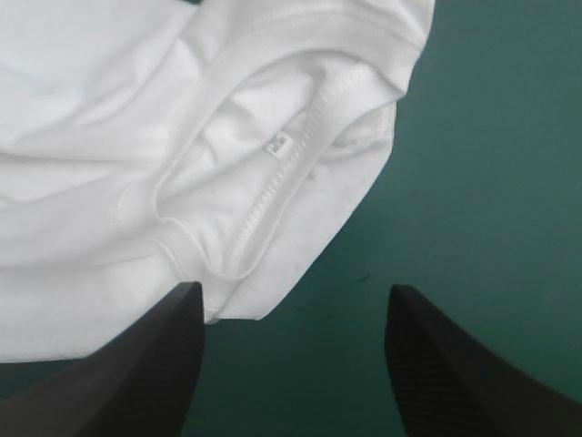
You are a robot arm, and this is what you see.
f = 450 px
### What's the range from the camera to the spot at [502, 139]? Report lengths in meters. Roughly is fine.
0.27m

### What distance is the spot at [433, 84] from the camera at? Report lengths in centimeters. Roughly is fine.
27cm

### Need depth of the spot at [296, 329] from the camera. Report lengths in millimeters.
276mm

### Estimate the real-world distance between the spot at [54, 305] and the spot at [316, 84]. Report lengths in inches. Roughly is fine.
8in

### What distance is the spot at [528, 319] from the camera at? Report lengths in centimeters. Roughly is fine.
27cm

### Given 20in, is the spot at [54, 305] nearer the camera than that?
Yes

